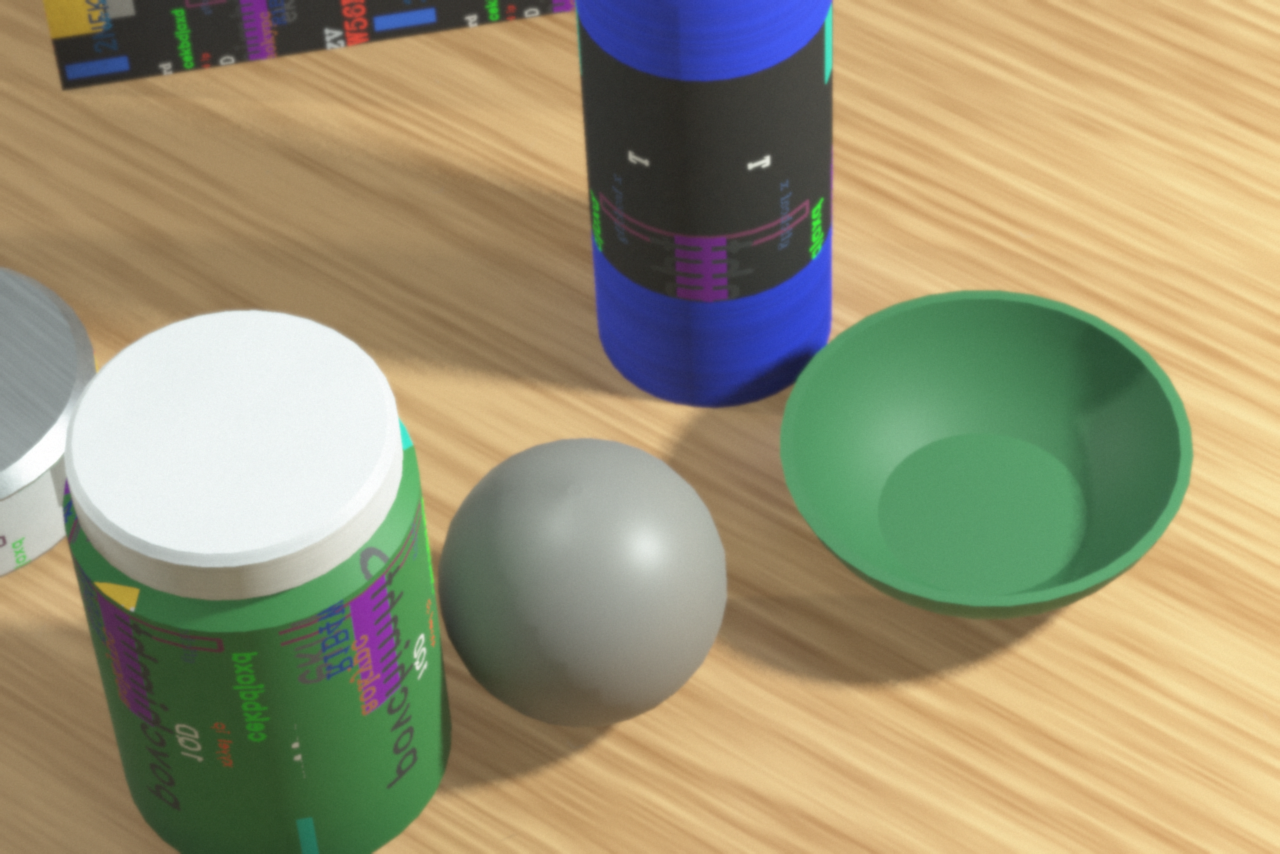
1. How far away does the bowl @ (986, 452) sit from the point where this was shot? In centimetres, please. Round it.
about 94 centimeters
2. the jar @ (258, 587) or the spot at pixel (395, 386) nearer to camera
the jar @ (258, 587)
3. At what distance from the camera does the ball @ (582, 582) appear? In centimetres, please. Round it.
about 85 centimeters
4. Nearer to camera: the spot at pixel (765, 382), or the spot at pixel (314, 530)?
the spot at pixel (314, 530)
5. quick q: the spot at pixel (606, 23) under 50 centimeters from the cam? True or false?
false
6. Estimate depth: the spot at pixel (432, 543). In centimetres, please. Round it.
about 93 centimeters
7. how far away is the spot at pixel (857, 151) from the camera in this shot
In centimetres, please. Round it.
about 101 centimeters
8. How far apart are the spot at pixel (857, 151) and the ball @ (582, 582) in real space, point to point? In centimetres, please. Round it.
about 21 centimeters
